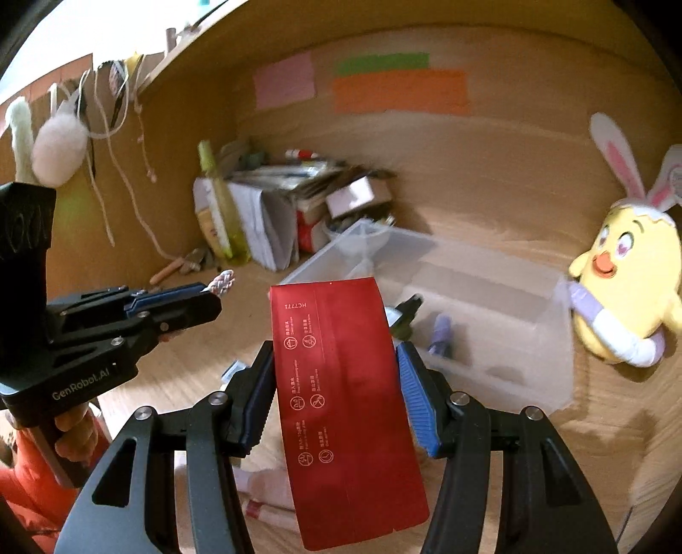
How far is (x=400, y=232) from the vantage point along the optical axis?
0.30 m

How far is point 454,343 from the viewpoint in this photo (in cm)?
25.3

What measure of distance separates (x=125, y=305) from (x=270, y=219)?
0.811ft

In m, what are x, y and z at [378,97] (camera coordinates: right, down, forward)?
(0.061, -0.267, 0.306)

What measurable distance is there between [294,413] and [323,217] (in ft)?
1.12

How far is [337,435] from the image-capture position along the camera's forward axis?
88 millimetres

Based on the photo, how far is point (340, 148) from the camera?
39.0 centimetres

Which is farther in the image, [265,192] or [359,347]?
[265,192]

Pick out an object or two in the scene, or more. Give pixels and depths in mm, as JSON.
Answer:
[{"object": "red foil pouch", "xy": [345, 409], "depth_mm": 94}]

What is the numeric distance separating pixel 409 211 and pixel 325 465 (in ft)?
1.24

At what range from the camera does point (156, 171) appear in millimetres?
370

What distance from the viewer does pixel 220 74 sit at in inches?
15.14

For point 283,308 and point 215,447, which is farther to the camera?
point 283,308

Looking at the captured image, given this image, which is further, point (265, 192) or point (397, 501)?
point (265, 192)

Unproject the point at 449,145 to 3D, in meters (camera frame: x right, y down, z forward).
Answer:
(0.153, -0.186, 0.295)

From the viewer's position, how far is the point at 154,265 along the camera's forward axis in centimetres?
42.3

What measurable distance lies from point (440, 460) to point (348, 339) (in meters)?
0.15

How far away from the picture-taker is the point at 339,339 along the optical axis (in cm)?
11.2
